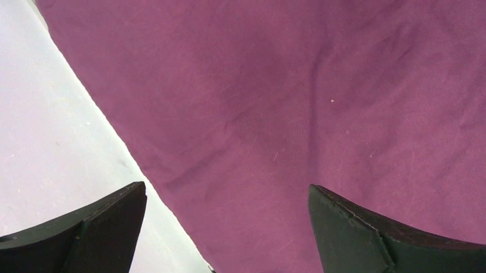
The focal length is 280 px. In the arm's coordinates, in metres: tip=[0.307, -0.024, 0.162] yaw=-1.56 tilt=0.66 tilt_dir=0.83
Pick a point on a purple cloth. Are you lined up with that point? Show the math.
Purple cloth: at (263, 97)
Spot straight below the gripper: (303, 117)
Error right in the image ≈ -0.041 m
Error up in the image ≈ 0.013 m
Image right, in the arm's axes = (cos(yaw), sin(yaw)) = (cos(-1.56), sin(-1.56)) = (0.011, -1.000)
Image up, in the arm's axes = (-sin(yaw), cos(yaw)) = (1.000, 0.011)
Move = error right × image right + error up × image up = -0.041 × (0.011, -1.000) + 0.013 × (1.000, 0.011) = (0.013, 0.041) m
New position = tip + move = (0.307, -0.024) + (0.013, 0.041) = (0.320, 0.017) m
Distance to move = √(0.013² + 0.041²) = 0.043 m
Lined up (within 0.02 m)? 0.043 ≥ 0.02, so no
